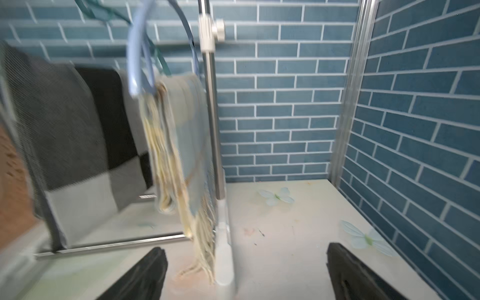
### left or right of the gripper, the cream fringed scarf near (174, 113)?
Left.

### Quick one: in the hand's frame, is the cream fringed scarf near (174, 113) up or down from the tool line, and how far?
Up 39 mm.

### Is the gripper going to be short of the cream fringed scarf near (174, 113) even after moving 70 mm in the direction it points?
Yes.

